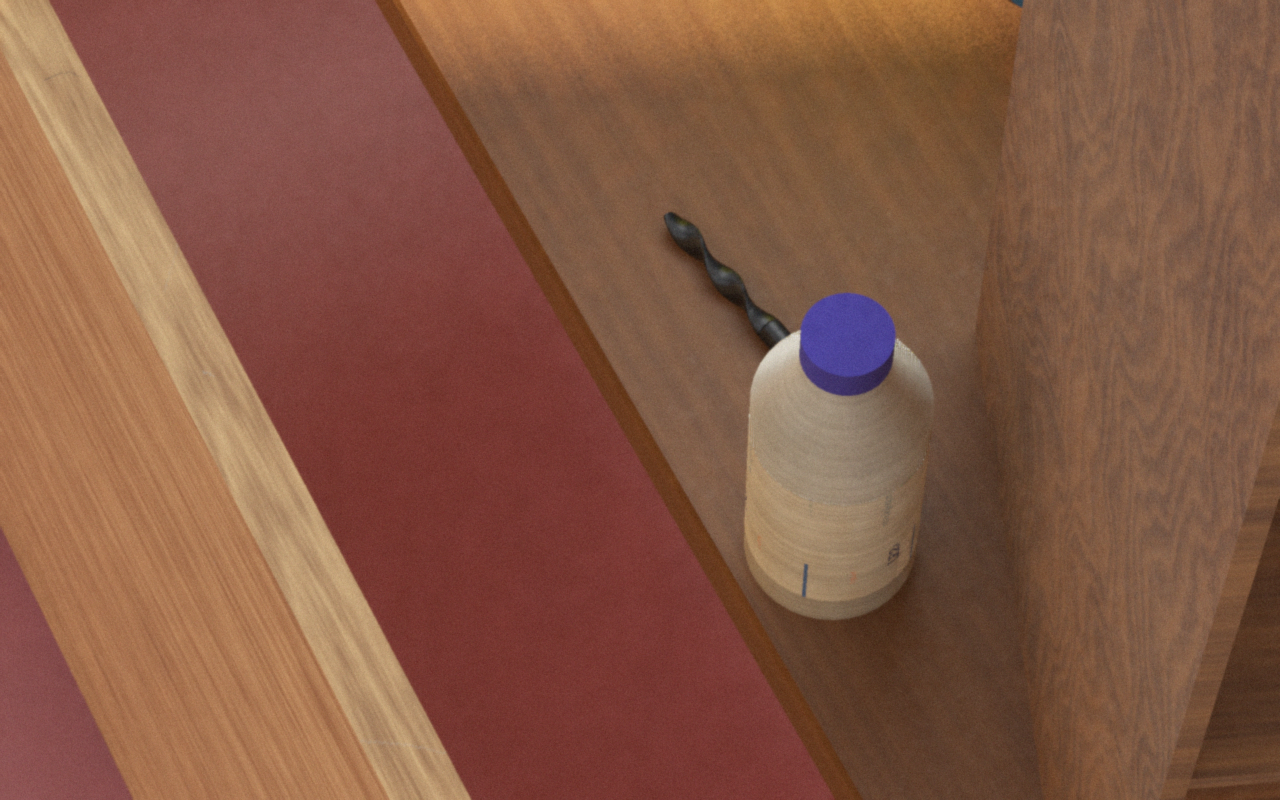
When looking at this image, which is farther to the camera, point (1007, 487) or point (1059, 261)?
point (1007, 487)

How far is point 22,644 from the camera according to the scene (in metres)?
2.333

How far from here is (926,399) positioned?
1254mm

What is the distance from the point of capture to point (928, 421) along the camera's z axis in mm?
1254

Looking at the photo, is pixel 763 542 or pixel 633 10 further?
pixel 633 10

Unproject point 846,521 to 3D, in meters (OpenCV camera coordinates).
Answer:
(0.067, 0.040, 1.269)

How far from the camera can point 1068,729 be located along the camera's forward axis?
1.232m

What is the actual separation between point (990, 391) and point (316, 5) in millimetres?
1259

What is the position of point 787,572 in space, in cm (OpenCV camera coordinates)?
(5.0, 5.8, 131.4)

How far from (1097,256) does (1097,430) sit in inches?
2.19

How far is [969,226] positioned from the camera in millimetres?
1410

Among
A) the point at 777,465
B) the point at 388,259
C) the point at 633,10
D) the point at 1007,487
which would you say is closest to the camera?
the point at 777,465

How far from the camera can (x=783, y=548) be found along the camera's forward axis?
4.266ft

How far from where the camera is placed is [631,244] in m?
1.407

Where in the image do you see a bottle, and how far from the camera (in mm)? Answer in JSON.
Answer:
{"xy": [837, 461], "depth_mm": 1241}

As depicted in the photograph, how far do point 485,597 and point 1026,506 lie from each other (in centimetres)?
108.2

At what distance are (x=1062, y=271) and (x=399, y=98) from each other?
1.384 m

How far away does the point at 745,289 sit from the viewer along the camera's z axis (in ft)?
4.554
